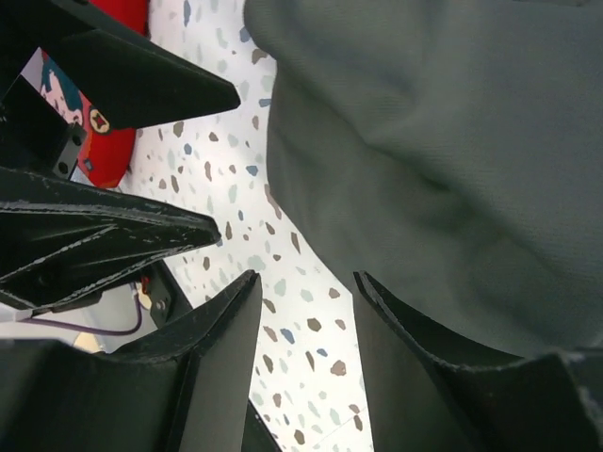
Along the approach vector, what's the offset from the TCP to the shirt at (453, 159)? 0.033m
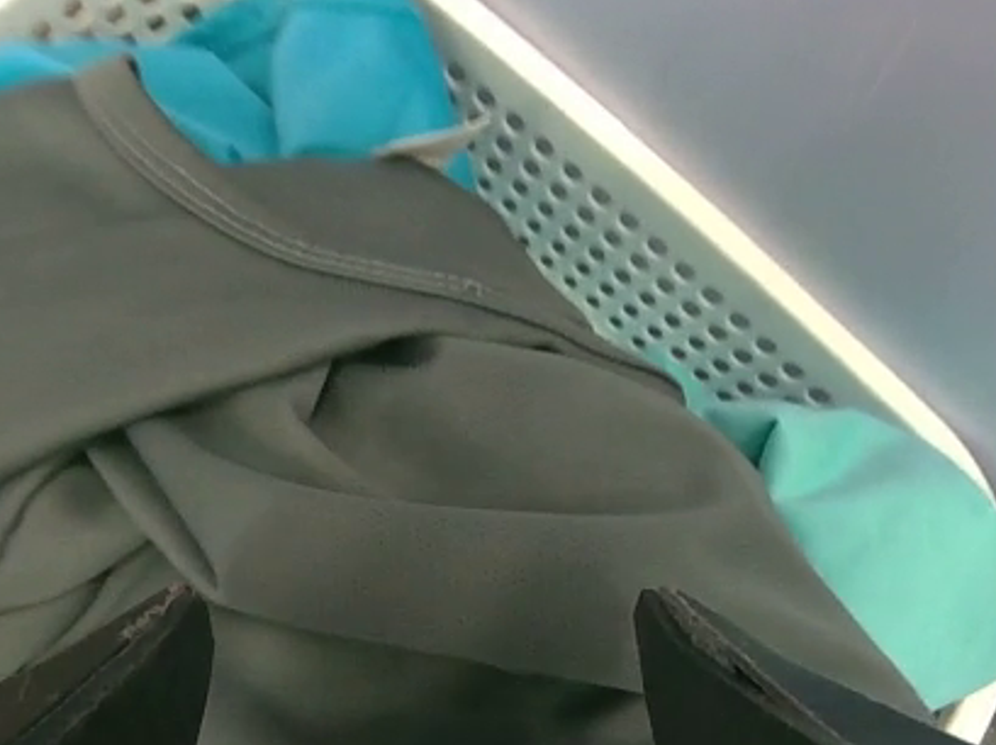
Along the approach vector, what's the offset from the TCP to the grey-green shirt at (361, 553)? 0.029m
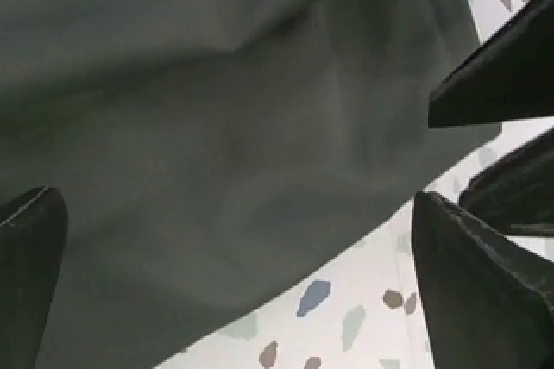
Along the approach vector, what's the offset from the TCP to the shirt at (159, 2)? 0.061m
